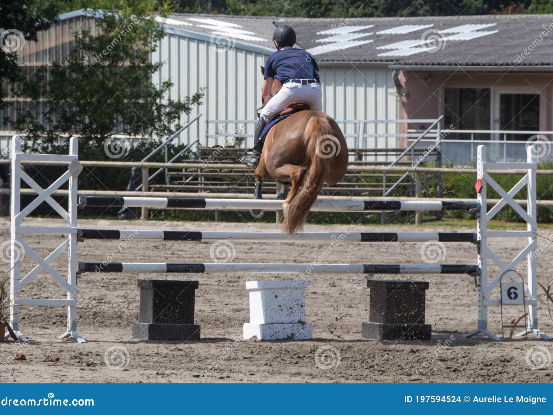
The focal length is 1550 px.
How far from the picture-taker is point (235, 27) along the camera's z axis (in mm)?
50655

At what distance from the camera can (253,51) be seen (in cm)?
4287

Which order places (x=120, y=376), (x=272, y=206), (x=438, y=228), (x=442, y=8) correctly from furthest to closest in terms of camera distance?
1. (x=442, y=8)
2. (x=438, y=228)
3. (x=272, y=206)
4. (x=120, y=376)

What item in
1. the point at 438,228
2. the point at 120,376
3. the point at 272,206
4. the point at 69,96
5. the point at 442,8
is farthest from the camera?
the point at 442,8

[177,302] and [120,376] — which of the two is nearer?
[120,376]

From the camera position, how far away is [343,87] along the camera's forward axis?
41751 mm

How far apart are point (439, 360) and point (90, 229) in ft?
10.9

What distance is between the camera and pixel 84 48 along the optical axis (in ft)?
118

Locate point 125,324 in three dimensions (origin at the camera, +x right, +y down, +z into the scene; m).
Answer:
(-1.46, 1.13, 15.01)

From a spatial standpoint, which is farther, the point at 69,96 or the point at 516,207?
the point at 69,96

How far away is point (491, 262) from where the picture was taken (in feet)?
76.5

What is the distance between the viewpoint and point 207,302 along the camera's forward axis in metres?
17.2

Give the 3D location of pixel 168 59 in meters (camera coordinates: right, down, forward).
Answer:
(-3.12, -4.26, 44.78)

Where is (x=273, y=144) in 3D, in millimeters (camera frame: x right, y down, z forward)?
(-25, -550, 13586)

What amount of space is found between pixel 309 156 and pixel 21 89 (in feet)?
78.2

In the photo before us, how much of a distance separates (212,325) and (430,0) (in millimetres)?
54526

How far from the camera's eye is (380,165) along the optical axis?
37.9m

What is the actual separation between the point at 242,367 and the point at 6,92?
3567 centimetres

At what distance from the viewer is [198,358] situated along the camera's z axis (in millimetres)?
11960

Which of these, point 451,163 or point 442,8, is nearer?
point 451,163

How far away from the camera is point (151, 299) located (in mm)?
13437

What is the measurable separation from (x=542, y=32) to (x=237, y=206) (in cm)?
2997

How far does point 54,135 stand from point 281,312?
75.4ft
